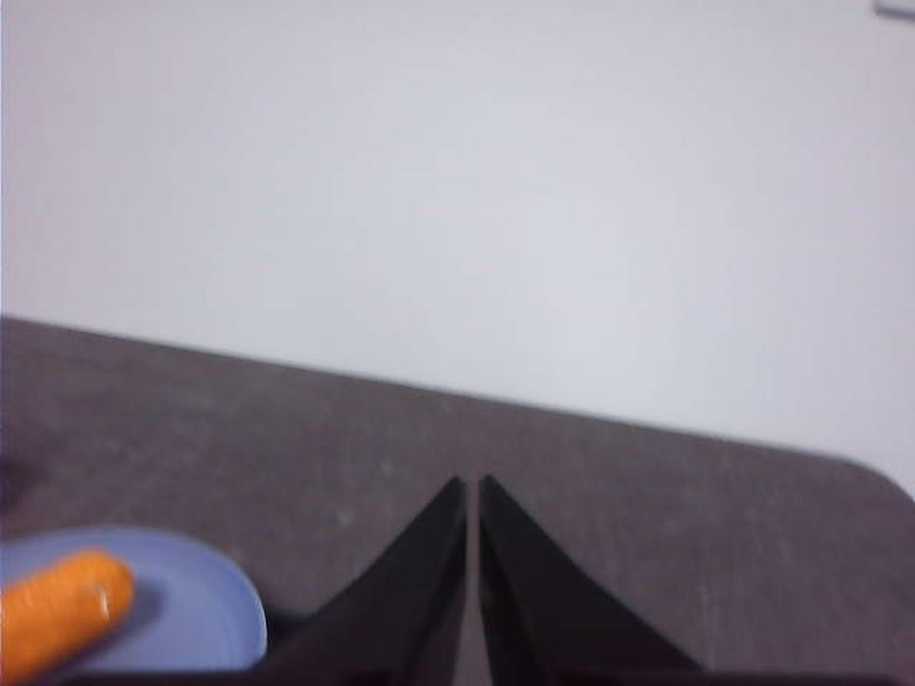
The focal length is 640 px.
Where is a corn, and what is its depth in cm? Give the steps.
Location: (57, 613)
Edges: (36, 574), (79, 651)
Span in the image = √((79 − 36)² + (651 − 574)²) = 88 px
Actual span ≈ 4.7 cm
Depth = focal length × actual span ÷ span in the image = 640 × 4.7 ÷ 88 = 34.2 cm
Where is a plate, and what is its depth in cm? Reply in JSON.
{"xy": [202, 616], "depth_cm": 38.7}
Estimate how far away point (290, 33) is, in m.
0.670
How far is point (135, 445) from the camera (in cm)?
56.8
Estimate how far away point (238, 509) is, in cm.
50.8
